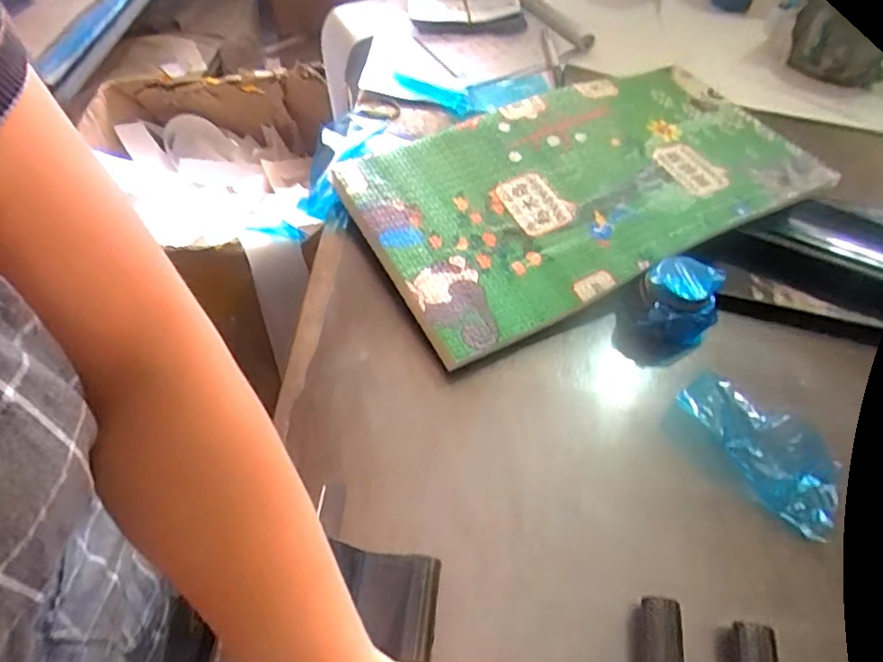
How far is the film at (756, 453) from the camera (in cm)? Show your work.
Endpoints: (701, 373), (833, 530)
True span ≈ 16.3 cm
Span in the image = √((833 - 701)² + (530 - 373)²) = 205 px
Focal length ≈ 560 px
Distance from the camera = focal length · true span / span in the image = 560 · 16.3 / 205 = 44.5 cm
